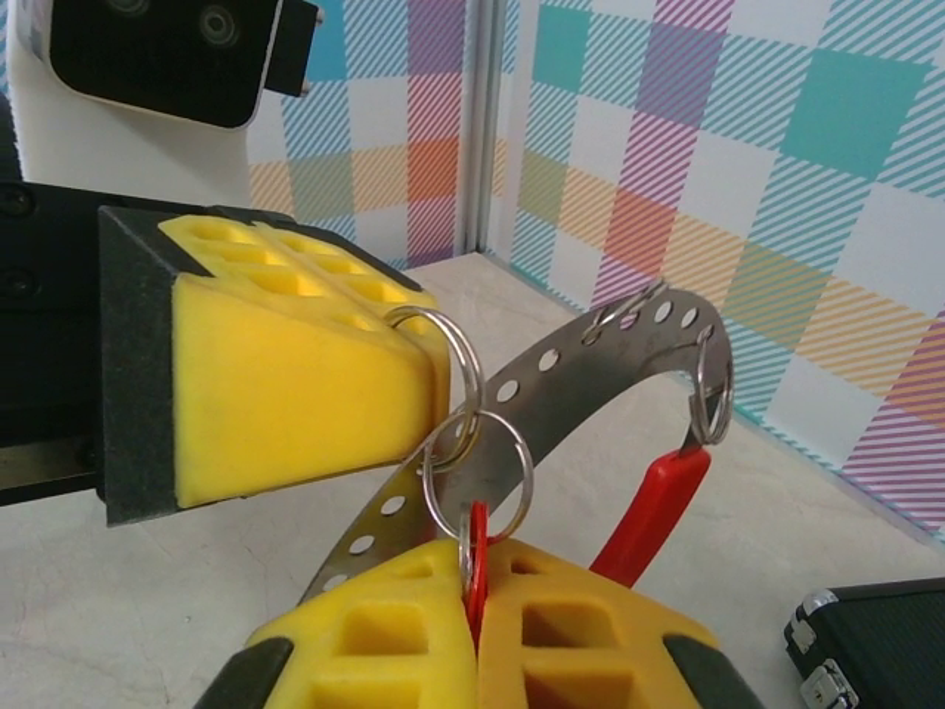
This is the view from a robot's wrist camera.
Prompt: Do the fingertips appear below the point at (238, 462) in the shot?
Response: Yes.

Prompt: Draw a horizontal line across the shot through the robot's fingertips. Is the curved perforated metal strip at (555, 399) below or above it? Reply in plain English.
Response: In the shot, the curved perforated metal strip at (555, 399) is above the robot's fingertips.

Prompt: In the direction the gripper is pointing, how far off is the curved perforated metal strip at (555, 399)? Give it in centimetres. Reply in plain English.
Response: Counting only the direction the gripper points, the curved perforated metal strip at (555, 399) is ahead of the jaw tips by 2.7 centimetres.

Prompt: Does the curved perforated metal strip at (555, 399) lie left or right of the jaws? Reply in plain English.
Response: In this image, the curved perforated metal strip at (555, 399) sits on the gripper's right.

